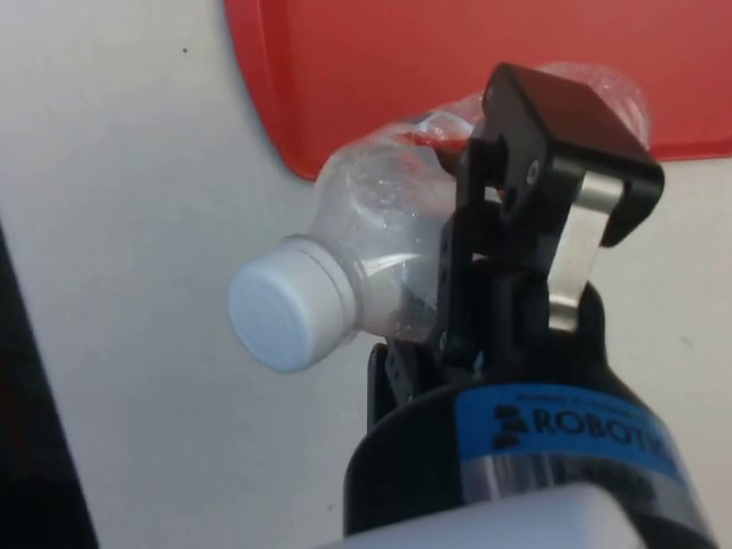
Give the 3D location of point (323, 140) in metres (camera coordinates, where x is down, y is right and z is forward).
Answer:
(-0.106, -0.032, 0.504)

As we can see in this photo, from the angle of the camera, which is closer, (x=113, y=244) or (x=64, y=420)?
(x=113, y=244)

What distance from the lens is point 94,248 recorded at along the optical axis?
54.4cm

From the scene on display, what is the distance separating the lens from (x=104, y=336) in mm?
575

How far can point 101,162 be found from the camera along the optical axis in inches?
20.35

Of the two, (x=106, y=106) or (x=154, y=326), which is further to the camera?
(x=154, y=326)

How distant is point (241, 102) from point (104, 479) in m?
0.366

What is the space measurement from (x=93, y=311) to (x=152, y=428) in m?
0.118

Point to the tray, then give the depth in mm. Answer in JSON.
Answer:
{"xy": [378, 69], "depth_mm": 484}

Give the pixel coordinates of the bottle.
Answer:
(378, 263)

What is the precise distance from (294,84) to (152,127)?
10.9 cm

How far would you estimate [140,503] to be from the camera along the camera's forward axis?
2.115ft

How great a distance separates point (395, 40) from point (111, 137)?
0.708ft

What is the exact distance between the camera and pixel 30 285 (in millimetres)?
558

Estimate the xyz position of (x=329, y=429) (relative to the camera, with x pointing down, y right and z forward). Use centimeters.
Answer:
(12.4, -3.3, 60.7)

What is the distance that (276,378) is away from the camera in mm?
587

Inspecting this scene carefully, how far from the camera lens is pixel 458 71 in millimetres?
483

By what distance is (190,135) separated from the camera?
0.507 meters
